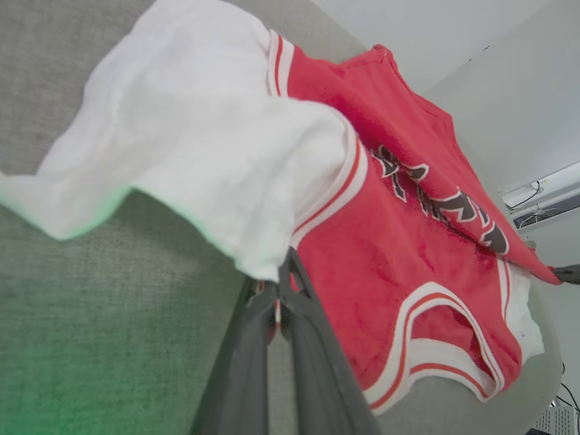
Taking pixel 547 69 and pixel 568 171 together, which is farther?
pixel 568 171

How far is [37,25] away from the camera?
0.107 meters

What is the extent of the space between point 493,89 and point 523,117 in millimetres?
206

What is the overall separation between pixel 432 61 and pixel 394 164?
1.903ft

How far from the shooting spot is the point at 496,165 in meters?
1.196

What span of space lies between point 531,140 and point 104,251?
1.380m

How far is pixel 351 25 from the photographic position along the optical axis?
1.813ft

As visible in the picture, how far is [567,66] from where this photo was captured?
803 millimetres

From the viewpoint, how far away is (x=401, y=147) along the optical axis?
0.230 m

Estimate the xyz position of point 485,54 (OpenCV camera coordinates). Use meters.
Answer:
(0.443, -0.370, 0.667)

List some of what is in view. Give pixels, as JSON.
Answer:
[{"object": "wall-mounted air conditioner", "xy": [568, 194]}, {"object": "garment", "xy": [406, 241]}]

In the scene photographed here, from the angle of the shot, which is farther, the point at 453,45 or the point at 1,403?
the point at 453,45

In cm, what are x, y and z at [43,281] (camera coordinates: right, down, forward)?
(-7.3, 1.9, 8.4)

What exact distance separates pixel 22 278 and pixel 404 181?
248 mm

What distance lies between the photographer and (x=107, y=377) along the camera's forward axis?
0.088 m

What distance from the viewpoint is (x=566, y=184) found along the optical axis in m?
1.346

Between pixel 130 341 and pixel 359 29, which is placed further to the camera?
pixel 359 29

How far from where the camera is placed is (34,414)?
0.075m
